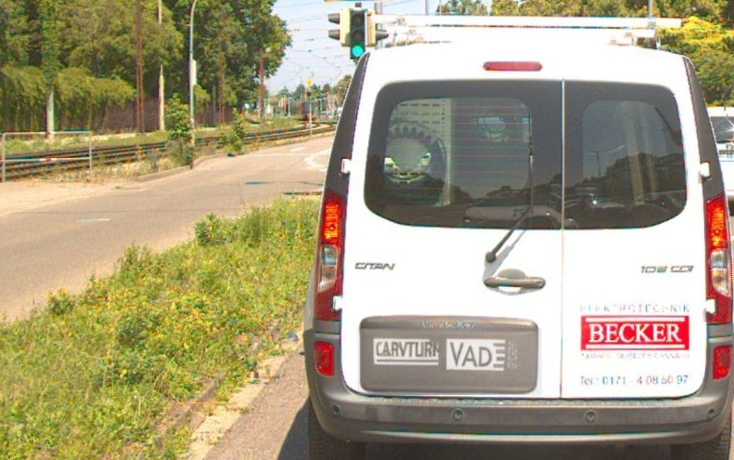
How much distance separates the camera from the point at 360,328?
568cm

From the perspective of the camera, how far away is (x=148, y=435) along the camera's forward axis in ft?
21.6

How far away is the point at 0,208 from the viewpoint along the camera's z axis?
25.3 m

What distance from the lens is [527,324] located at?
5.56m

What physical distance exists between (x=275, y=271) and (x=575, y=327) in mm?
6807

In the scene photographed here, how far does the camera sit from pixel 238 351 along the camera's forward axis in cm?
885

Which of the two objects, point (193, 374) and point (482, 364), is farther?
point (193, 374)

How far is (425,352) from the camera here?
222 inches

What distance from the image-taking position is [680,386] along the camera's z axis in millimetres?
5570

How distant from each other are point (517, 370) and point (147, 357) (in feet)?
7.77

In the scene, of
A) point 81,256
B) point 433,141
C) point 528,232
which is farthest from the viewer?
point 81,256

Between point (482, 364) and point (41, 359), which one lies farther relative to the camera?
point (41, 359)

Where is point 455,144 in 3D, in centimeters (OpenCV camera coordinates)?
(35, -33, 600)

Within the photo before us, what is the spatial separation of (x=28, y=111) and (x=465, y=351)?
241 feet

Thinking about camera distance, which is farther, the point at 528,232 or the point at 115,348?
the point at 115,348

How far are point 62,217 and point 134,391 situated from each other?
16474 millimetres

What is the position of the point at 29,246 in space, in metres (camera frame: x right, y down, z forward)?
(-3.87, 0.16, 17.87)

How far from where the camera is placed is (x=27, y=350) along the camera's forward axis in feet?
28.2

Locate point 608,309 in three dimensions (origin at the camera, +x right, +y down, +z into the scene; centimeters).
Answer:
(90, 29, 559)

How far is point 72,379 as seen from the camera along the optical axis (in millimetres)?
6879

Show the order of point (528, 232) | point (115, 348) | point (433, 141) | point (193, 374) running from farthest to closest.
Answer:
point (115, 348) → point (193, 374) → point (433, 141) → point (528, 232)

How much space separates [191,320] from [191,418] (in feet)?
4.52

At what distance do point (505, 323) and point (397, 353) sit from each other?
0.43 meters
